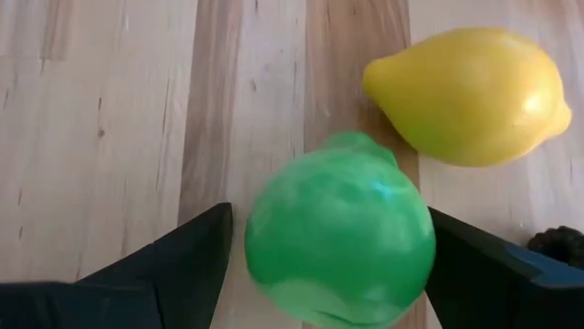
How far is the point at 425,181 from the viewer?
12.0cm

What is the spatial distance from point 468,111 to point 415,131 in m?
0.017

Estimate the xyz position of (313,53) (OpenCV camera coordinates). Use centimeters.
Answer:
(0.9, -4.5, 12.8)

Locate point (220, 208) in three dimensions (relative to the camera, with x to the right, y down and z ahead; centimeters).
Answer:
(-2.3, 1.4, 10.1)

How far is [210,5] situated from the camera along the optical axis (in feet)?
0.424

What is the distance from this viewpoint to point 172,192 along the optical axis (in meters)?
0.113

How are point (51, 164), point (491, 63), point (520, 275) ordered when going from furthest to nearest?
point (51, 164) → point (491, 63) → point (520, 275)

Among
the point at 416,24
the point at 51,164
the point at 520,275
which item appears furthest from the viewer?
the point at 416,24

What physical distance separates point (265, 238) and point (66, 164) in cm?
8.3

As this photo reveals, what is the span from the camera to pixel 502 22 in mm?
137

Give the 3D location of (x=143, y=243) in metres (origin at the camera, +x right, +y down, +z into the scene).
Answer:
(-0.051, 0.027, 0.109)

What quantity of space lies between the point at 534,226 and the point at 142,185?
14.6cm

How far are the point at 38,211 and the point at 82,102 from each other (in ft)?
0.136

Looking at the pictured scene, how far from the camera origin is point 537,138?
0.096 m

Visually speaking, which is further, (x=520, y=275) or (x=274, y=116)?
(x=274, y=116)

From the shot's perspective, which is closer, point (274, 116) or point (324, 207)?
point (324, 207)

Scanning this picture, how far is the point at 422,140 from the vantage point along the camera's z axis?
0.105 metres

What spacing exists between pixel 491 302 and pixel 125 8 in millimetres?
155

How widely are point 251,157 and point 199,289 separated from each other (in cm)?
5.2

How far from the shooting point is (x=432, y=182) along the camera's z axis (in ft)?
0.395

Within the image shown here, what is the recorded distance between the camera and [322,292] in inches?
2.95

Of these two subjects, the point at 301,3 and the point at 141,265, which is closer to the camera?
the point at 141,265

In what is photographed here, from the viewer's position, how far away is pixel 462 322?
0.249 ft
